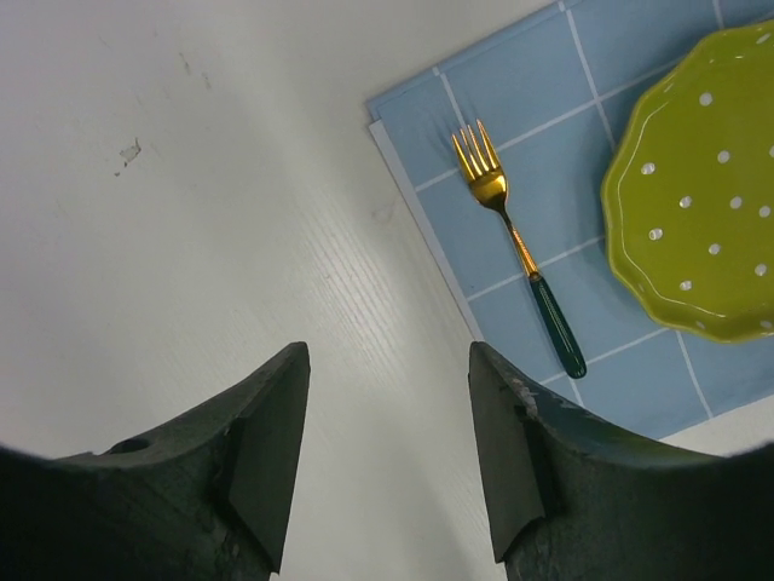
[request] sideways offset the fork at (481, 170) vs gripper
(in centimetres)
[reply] right: 6.0
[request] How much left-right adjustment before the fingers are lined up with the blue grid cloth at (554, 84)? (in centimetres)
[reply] right: 10.3
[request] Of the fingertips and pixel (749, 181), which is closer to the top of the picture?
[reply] pixel (749, 181)
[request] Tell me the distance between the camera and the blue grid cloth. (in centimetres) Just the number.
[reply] 29.0
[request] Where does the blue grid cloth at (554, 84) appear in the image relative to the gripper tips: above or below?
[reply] above
